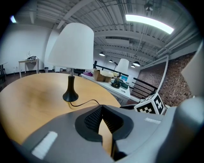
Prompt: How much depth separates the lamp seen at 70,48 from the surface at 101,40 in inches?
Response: 115.6

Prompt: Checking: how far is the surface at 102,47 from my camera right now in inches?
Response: 156.2

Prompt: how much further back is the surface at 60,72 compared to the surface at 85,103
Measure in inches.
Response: 94.5

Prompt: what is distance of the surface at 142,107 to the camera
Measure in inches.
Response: 4.4

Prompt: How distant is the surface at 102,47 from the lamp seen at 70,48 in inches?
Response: 192.6

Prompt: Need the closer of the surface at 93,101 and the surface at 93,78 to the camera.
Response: surface at 93,101

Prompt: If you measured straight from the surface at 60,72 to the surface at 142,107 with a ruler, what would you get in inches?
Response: 154.2

